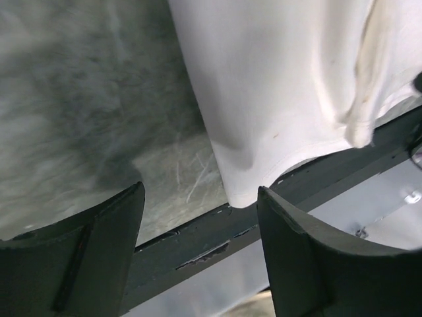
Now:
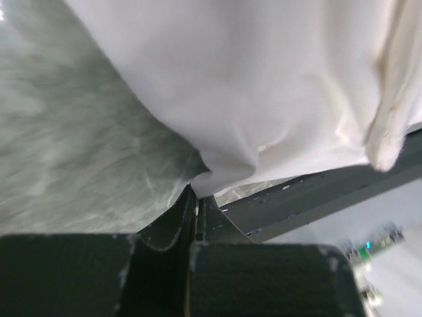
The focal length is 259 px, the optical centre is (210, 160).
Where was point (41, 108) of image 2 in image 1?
[118, 105]
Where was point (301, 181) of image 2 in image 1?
[292, 175]
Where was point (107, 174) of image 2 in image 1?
[148, 167]
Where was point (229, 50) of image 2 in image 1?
[257, 61]
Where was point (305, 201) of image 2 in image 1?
[294, 196]
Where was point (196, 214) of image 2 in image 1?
on the gripper
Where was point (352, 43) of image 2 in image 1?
[336, 57]
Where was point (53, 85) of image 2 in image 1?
[132, 86]
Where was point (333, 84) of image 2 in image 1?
[323, 87]
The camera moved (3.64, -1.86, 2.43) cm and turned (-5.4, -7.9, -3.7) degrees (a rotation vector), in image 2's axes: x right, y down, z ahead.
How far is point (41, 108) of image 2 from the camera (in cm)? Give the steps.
Same point in image 1: (118, 105)
Lens distortion: small
Corrected for the turn = (118, 105) rotated by (5.4, 7.9, 3.7) degrees = (159, 77)
Disparity in x = 159 − 41 = 118 px
Pixels from centre = 159 − 210 = -51 px
Depth = (focal length × move right − pixels from centre × move ahead) ÷ disparity = (259 × 3.64 − (-51) × 2.43) ÷ 118 = (942.76 − (-123.93)) ÷ 118 = 1066.69 ÷ 118 = 9.0 cm
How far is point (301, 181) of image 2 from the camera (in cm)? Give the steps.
Same point in image 1: (292, 175)
Lens distortion: small
Corrected for the turn = (292, 175) rotated by (5.4, 7.9, 3.7) degrees = (333, 157)
Disparity in x = 333 − 301 = 32 px
Pixels from centre = 333 − 210 = 123 px
Depth = (focal length × move right − pixels from centre × move ahead) ÷ disparity = (259 × 3.64 − 123 × 2.43) ÷ 32 = (942.76 − 298.89) ÷ 32 = 643.87 ÷ 32 = 20.1 cm
